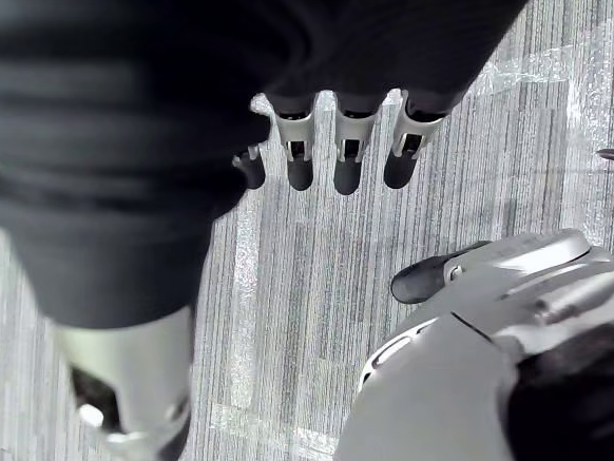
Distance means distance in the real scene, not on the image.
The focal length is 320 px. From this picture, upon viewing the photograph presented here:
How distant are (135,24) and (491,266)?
0.228m

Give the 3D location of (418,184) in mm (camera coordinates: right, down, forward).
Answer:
(196, -81, 578)

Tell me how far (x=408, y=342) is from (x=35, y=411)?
110.4 centimetres

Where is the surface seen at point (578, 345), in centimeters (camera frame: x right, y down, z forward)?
(11.3, 4.8, 13.5)

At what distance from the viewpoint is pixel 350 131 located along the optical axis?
0.149 metres

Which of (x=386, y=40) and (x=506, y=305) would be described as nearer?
(x=386, y=40)

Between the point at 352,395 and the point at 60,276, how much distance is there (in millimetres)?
619

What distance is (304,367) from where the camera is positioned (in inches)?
23.92

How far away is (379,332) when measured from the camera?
0.572 meters

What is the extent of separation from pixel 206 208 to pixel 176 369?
38 millimetres

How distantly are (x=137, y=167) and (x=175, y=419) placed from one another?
5.9 cm

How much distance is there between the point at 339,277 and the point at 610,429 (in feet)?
1.595

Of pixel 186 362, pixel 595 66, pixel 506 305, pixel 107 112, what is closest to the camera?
pixel 107 112

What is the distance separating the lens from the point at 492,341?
0.461 feet

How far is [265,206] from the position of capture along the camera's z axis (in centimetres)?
64.8

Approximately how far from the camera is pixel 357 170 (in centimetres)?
19.0

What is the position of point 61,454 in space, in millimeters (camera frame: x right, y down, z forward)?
(-637, 581, 755)

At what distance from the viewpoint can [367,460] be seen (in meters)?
0.108

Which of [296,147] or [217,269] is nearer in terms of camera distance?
[296,147]

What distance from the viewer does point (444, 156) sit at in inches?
22.58

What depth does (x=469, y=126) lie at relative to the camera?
1.870ft

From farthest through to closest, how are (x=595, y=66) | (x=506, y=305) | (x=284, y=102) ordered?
(x=595, y=66), (x=506, y=305), (x=284, y=102)

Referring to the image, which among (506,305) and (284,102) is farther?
(506,305)
